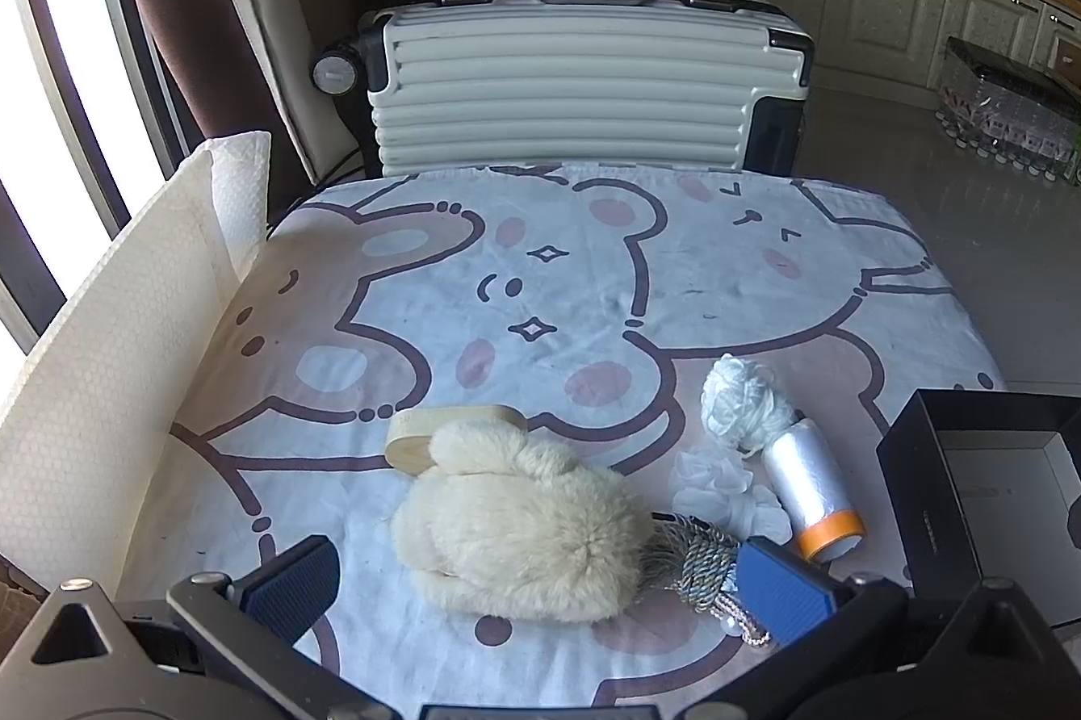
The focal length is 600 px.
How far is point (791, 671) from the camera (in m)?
0.068
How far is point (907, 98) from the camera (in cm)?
123.4
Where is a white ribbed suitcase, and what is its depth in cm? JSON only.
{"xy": [559, 69], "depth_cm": 54.9}
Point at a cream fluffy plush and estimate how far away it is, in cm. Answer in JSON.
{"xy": [509, 527], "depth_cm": 28.8}
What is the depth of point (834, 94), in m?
1.257
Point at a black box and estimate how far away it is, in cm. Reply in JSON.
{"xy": [985, 473], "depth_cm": 36.7}
